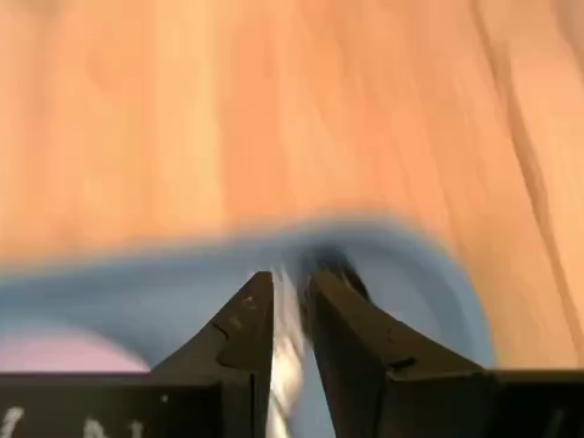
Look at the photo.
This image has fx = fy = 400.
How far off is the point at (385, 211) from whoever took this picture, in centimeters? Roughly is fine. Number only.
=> 24
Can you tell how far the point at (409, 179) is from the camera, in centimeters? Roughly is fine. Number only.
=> 24
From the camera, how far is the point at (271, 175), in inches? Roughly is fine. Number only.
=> 10
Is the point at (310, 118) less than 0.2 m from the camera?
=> No.
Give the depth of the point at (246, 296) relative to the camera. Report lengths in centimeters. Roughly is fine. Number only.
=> 9
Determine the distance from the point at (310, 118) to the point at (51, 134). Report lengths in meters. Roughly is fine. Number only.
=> 0.20
